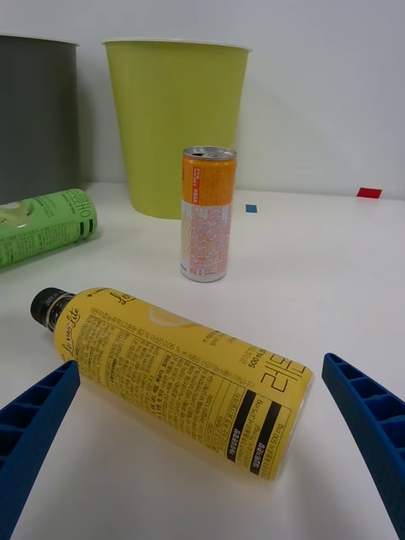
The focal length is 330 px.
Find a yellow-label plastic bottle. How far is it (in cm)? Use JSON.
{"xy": [177, 380], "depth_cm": 18.0}
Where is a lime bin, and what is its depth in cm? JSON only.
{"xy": [175, 118], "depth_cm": 42.5}
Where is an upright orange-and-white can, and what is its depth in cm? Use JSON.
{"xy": [208, 213], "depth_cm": 31.7}
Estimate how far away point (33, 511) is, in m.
0.17
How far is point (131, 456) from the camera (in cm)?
19.6
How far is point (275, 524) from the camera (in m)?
0.17
